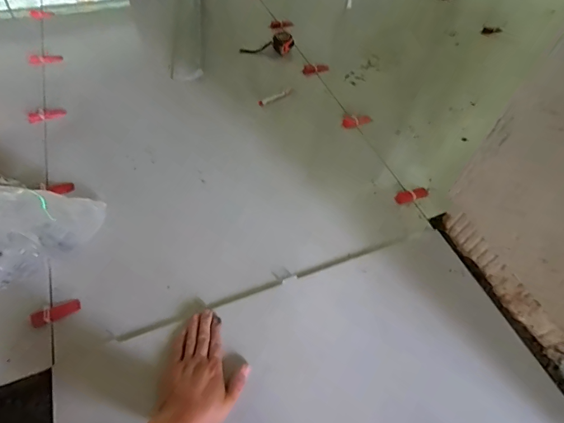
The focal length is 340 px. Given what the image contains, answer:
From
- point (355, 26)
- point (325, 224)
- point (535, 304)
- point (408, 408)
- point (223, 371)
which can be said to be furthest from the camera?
point (355, 26)

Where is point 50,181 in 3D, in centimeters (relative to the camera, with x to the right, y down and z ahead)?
(-52.1, -6.9, 77.1)

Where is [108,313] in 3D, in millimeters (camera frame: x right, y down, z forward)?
(-343, 202, 679)

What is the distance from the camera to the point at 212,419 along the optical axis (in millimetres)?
482

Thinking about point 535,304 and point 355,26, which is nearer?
point 535,304

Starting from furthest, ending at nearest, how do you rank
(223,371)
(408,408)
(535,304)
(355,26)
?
(355,26) > (408,408) > (535,304) > (223,371)

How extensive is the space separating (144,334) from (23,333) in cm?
20.0

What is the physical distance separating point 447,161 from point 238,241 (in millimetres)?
557

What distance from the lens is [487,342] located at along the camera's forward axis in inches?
26.42

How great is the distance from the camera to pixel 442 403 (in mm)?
685

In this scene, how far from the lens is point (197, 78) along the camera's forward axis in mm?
983

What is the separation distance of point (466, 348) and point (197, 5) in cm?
130.0

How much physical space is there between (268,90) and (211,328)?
688 mm

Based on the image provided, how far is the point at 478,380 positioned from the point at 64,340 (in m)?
0.789

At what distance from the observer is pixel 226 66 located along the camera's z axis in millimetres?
1040

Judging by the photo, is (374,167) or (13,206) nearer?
(13,206)

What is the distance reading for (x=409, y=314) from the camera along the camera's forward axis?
28.19 inches

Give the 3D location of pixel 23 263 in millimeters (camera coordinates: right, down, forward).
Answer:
(-433, 87, 572)

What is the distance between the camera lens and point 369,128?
0.910 metres

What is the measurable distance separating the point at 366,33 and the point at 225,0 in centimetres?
100.5

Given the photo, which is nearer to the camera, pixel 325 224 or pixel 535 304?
pixel 535 304

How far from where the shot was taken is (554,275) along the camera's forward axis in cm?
52.3

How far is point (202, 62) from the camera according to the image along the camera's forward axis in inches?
41.02
